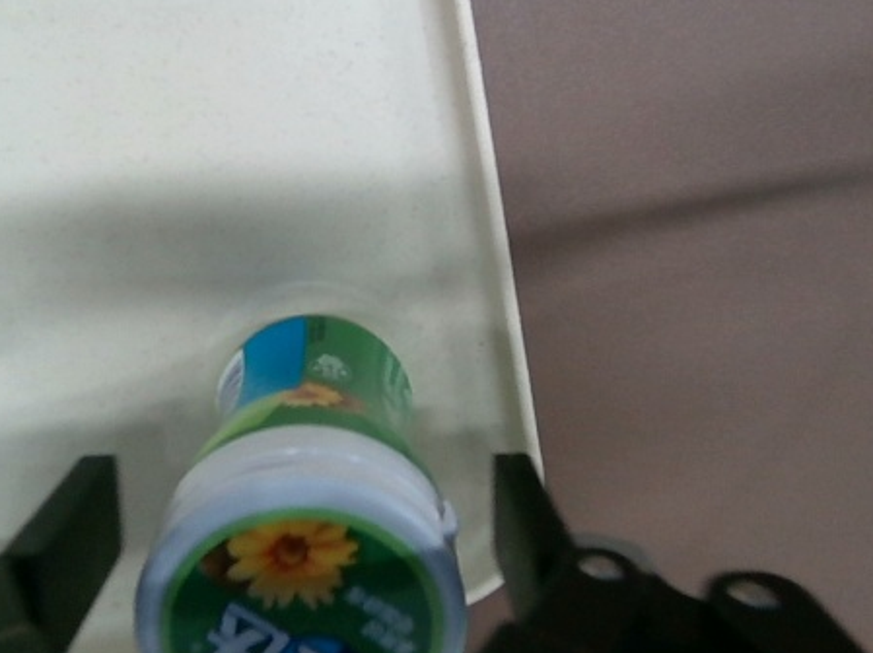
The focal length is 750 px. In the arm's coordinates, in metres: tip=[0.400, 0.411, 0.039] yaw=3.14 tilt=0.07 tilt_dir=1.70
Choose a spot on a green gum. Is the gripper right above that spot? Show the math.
Green gum: at (308, 525)
Going straight down, the gripper lands at: (311, 472)
Gap right in the picture ≈ 0.002 m
Gap up in the picture ≈ 0.013 m (measured in the arm's xy plane; from this camera angle, the point appears below the landing spot)
Picture right, in the arm's axes = (cos(yaw), sin(yaw)) = (cos(3.14), sin(3.14)) = (-1.000, 0.002)
Picture up, in the arm's axes = (-sin(yaw), cos(yaw)) = (-0.002, -1.000)
Move = gap right · picture right + gap up · picture up = 0.002 · (-1.000, 0.002) + 0.013 · (-0.002, -1.000) = (-0.002, -0.013) m
Goal = tip + move = (0.400, 0.411) + (-0.002, -0.013) = (0.398, 0.398) m
Distance to move = √((-0.002)² + (-0.013)²) = 0.013 m
Lined up (within 0.02 m)? 0.013 < 0.02, so yes
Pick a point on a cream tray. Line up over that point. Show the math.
Cream tray: at (117, 41)
Going straight down, the gripper lands at: (311, 472)
Gap right in the picture ≈ -0.047 m
Gap up in the picture ≈ 0.090 m
Picture right, in the arm's axes = (cos(yaw), sin(yaw)) = (cos(3.14), sin(3.14)) = (-1.000, 0.002)
Picture up, in the arm's axes = (-sin(yaw), cos(yaw)) = (-0.002, -1.000)
Move = gap right · picture right + gap up · picture up = -0.047 · (-1.000, 0.002) + 0.090 · (-0.002, -1.000) = (0.047, -0.090) m
Goal = tip + move = (0.400, 0.411) + (0.047, -0.090) = (0.447, 0.321) m
Distance to move = √(0.047² + (-0.090)²) = 0.102 m
Lined up before moving (within 0.02 m)? 0.102 ≥ 0.02, so no
